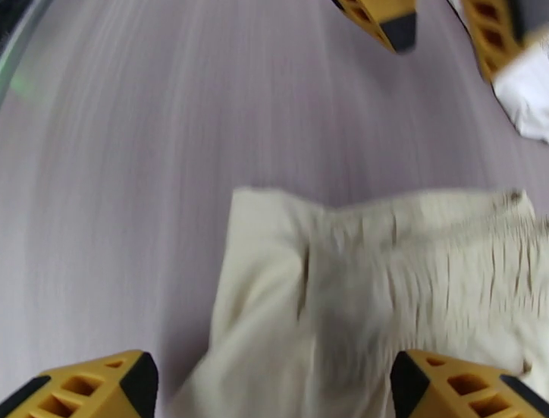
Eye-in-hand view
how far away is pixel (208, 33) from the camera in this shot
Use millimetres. 179 millimetres
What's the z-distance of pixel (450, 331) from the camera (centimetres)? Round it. 17 centimetres
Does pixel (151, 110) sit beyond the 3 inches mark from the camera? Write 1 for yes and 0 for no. 1
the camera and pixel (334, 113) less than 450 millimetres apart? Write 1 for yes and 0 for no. 1
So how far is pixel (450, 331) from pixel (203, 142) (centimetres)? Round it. 18 centimetres
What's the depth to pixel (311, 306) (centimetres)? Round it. 15 centimetres
